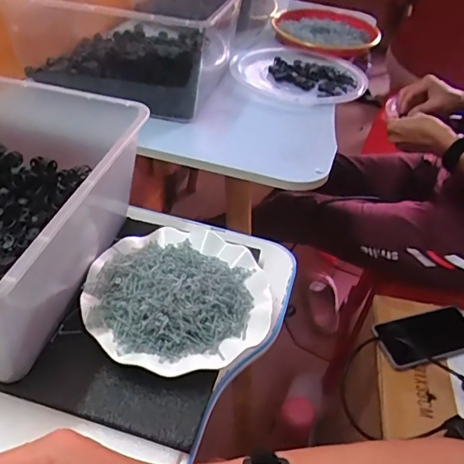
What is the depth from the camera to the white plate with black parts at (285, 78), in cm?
86.1
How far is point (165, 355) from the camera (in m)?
0.47
